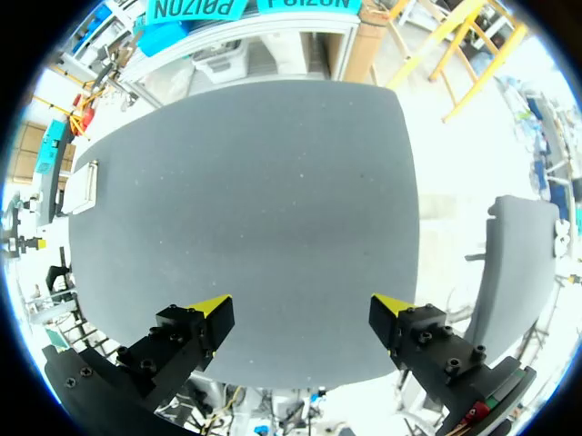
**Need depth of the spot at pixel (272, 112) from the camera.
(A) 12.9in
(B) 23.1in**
(A) 12.9in

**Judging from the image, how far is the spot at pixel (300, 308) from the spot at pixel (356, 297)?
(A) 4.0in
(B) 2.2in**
(A) 4.0in

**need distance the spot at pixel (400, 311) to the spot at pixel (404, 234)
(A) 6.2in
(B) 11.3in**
(B) 11.3in

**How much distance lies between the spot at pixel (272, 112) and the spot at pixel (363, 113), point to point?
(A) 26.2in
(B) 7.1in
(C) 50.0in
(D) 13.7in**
(B) 7.1in

